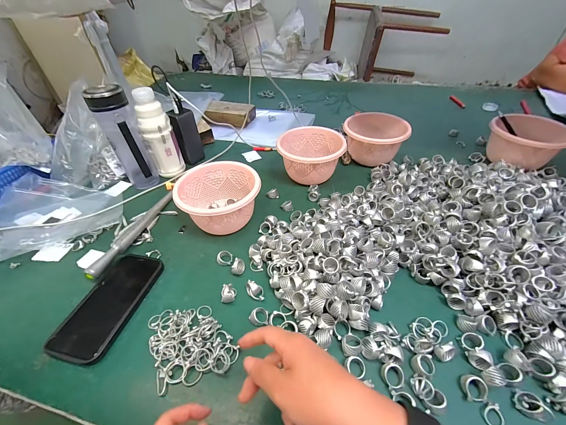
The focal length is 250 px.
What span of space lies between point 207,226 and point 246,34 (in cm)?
186.1

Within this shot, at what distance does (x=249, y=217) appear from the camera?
48.2 cm

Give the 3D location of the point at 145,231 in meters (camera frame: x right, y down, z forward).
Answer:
(-0.264, 0.036, 0.482)

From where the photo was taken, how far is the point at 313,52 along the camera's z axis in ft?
6.336

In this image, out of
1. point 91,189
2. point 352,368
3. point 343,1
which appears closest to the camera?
point 352,368

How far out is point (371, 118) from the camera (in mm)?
631

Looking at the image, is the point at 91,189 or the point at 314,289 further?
the point at 91,189

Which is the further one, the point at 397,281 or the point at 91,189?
the point at 91,189

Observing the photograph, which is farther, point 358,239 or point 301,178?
point 301,178

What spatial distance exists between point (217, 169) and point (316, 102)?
62.4 centimetres

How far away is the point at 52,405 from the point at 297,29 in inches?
74.53

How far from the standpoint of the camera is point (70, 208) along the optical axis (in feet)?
1.802

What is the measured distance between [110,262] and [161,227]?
0.107m

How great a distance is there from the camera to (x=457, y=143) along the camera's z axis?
69.1cm

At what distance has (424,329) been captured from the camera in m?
0.328

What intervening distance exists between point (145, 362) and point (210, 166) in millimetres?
335

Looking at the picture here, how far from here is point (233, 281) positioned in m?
0.401

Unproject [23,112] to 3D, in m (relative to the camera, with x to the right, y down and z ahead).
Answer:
(-0.604, -0.233, 0.585)

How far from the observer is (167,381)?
29.7cm

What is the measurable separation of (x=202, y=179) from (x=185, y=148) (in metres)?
0.180

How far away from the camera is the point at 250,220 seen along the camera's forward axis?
488mm

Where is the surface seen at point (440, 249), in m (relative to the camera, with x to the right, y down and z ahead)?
(0.236, 0.055, 0.377)

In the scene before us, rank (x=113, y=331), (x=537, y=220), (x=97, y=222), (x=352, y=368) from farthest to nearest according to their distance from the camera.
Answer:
(x=97, y=222) → (x=537, y=220) → (x=113, y=331) → (x=352, y=368)
